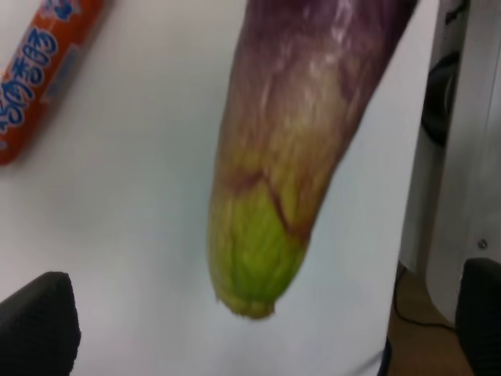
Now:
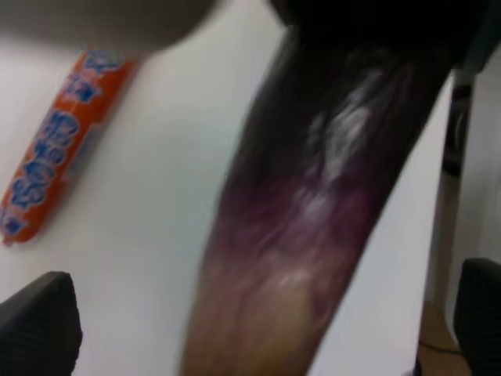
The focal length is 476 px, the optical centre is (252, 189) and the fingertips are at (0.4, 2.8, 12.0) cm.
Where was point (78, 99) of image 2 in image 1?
[57, 16]
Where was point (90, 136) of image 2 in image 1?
[70, 58]
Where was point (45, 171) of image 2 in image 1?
[22, 91]
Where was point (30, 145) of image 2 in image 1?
[9, 64]
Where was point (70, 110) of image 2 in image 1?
[48, 28]
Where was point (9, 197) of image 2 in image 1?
out of view
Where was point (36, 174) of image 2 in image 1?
[14, 94]
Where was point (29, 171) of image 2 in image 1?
[6, 90]
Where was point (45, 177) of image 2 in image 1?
[22, 97]
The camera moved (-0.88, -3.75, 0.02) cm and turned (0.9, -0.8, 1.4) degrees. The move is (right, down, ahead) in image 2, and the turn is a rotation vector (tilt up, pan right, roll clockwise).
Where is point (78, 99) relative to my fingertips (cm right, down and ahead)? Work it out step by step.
In image 1: (57, 16)
Lens distortion: small
Corrected for the turn = (57, 16) rotated by (-0.9, 0.8, -1.4) degrees = (62, 30)
Parallax in y = 30 − 99 = -69 px
Pixels from centre = 30 − 189 = -159 px
Depth = (focal length × move down − pixels from centre × move ahead) / parallax = (476 × (-3.75) − (-159) × 0.02) / (-69) = (-1785 − (-3.18)) / (-69) = -1781.82 / (-69) = 25.8 cm
Right of the camera ≈ -9.3 cm
Down from the camera ≈ -4.8 cm
Offset = (right, down, depth) − fingertips = (-9.3, -4.8, 25.8) − (0.4, 2.8, 12.0) = (-9.7, -7.6, 13.8) cm
Between the fingers? no
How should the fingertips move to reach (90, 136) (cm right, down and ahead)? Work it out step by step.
In image 1: (70, 58)
Lens distortion: small
Corrected for the turn = (70, 58) rotated by (-0.9, 0.8, -1.4) degrees = (75, 71)
Parallax in y = 71 − 136 = -65 px
Pixels from centre = 71 − 189 = -118 px
Depth = (focal length × move down − pixels from centre × move ahead) / parallax = (476 × (-3.75) − (-118) × 0.02) / (-65) = (-1785 − (-2.36)) / (-65) = -1782.64 / (-65) = 27.4 cm
Right of the camera = (x − centre x) × depth / focal length = (90 − 252) × 27.4 / 476 = -9.3 cm
Down from the camera = (y − centre y) × depth / focal length = (136 − 189) × 27.4 / 476 = -3.1 cm
Offset = (right, down, depth) − fingertips = (-9.3, -3.1, 27.4) − (0.4, 2.8, 12.0) = (-9.7, -5.9, 15.4) cm
Between the fingers? no
